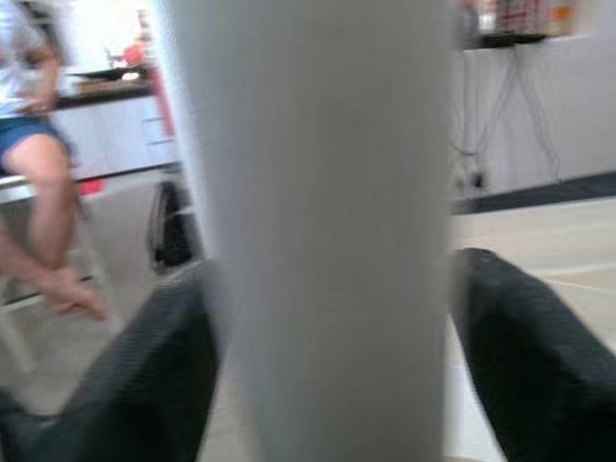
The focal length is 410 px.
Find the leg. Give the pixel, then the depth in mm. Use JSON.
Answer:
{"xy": [323, 235], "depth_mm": 58}

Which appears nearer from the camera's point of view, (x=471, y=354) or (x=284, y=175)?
(x=284, y=175)

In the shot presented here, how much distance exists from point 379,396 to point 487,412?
0.024 m

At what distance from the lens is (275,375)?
0.064 m

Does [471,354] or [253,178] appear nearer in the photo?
[253,178]

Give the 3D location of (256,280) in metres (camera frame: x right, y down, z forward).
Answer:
(-0.008, 0.007, 0.061)

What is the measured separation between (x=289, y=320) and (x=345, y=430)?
2.2 cm

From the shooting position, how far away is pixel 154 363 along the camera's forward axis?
62mm

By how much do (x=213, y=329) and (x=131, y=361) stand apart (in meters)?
0.016

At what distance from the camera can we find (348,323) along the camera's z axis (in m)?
0.062

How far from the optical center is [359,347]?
0.207 feet

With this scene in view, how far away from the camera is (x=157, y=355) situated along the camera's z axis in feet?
0.207

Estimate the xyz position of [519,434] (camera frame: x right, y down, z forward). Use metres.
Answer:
(0.035, 0.034, 0.068)

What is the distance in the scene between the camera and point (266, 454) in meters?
0.074

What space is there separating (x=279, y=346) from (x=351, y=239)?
2.0 cm

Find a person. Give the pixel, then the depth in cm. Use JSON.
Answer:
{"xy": [23, 143], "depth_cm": 97.0}

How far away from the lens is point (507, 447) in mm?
71

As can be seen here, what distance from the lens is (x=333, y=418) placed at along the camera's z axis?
0.066 meters
